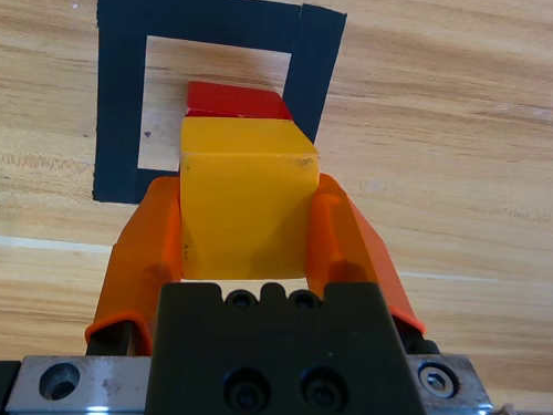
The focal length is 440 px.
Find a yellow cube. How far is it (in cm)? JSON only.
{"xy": [249, 172], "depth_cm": 12.2}
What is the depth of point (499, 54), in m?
0.193
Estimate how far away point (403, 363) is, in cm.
6.7
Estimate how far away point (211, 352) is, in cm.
6.9
